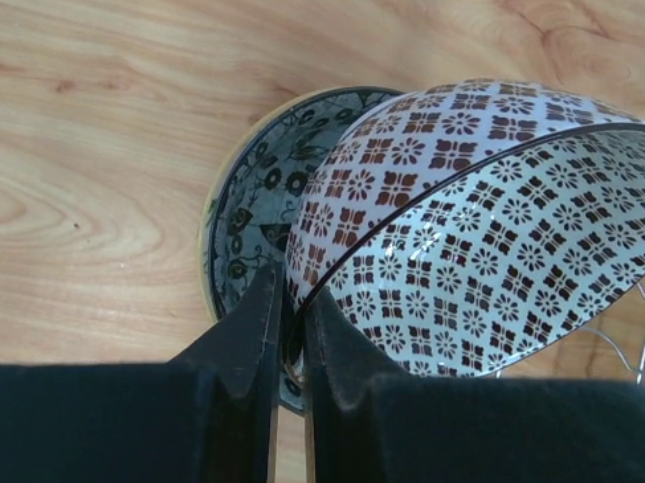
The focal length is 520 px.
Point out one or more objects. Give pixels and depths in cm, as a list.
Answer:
- blue-green patterned bowl (249,195): 19.4 cm

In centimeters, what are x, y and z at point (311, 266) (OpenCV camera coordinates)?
(-0.3, 0.6, 11.7)

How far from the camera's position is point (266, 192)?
199 mm

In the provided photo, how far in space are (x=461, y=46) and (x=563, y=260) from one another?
0.166 metres

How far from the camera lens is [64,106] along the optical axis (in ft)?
0.808

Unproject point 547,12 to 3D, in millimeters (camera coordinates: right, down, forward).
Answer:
(132, -135, 303)

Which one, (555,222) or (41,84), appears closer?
(555,222)

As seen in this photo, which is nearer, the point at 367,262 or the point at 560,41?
the point at 367,262

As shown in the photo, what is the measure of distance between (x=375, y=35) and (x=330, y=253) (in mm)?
206

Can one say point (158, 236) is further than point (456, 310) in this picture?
Yes

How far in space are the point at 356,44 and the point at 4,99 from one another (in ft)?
0.596

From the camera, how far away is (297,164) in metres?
0.199

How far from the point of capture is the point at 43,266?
0.250 meters

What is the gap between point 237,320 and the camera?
0.336 feet

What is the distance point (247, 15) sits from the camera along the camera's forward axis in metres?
0.263

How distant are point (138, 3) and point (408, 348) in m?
0.210

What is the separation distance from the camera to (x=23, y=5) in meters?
0.238

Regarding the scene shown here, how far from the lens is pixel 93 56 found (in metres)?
0.247
